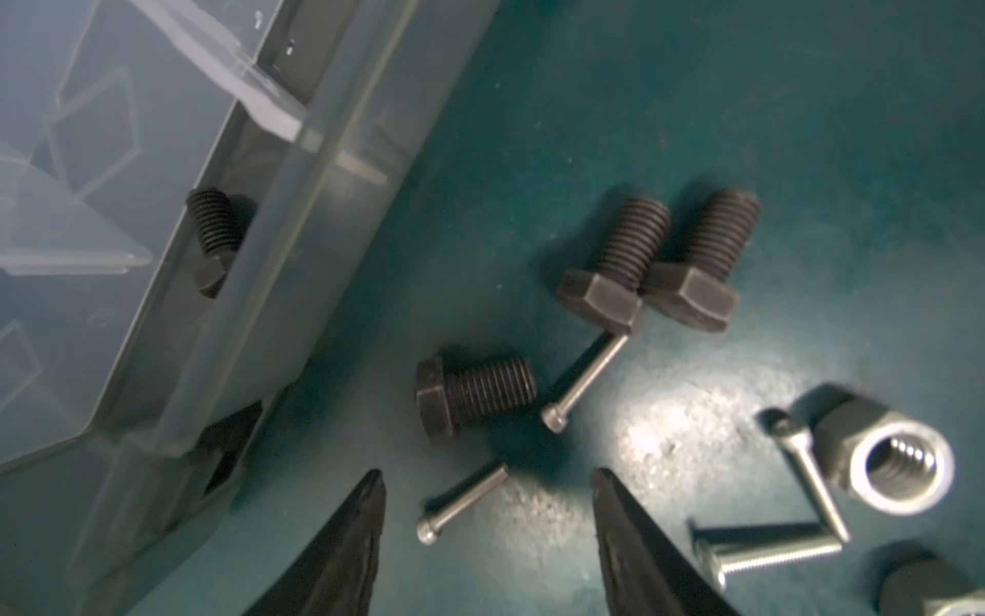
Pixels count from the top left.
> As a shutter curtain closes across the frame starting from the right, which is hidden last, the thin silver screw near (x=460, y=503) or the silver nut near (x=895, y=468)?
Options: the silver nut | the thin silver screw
the thin silver screw
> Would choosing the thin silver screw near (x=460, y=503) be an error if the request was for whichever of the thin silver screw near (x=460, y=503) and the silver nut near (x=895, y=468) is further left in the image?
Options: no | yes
no
